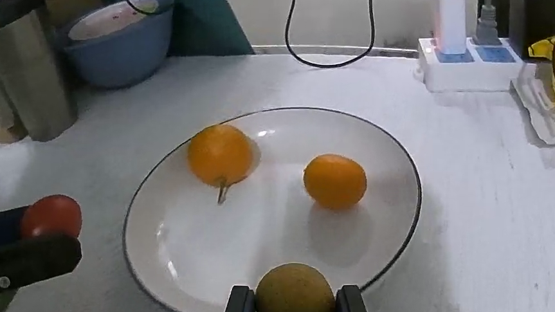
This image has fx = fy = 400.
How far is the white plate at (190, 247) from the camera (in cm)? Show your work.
True size ≈ 17.4 cm
Opposite edges: (124, 244), (417, 174)
Size in pixels = √((417 − 124)² + (244 − 174)²) = 301 px
Distance from the camera = focal length × true size / size in pixels = 400 × 17.4 / 301 = 23.1 cm
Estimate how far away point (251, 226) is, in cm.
24.4
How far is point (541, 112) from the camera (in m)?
0.259
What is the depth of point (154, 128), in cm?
35.9
